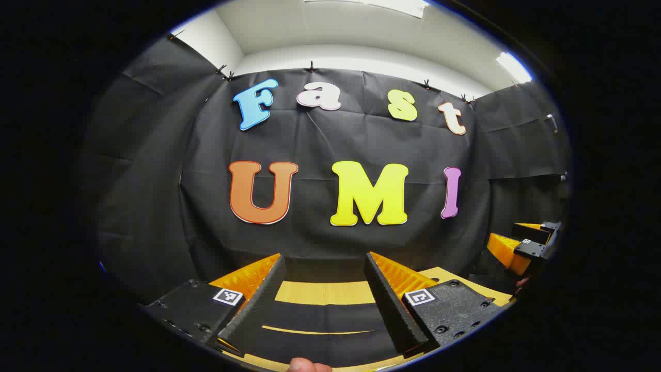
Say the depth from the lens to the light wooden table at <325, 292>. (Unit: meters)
0.566
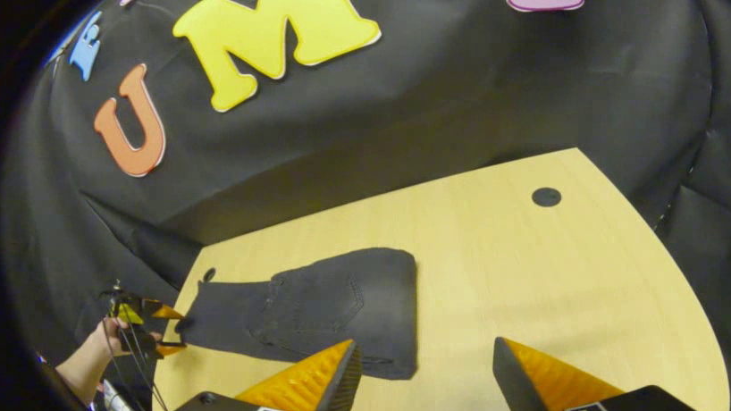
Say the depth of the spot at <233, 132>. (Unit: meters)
0.566
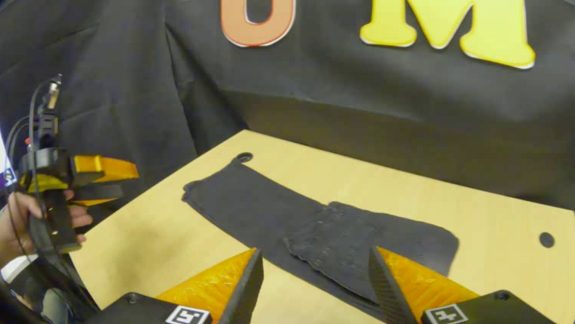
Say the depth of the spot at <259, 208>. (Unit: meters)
0.501
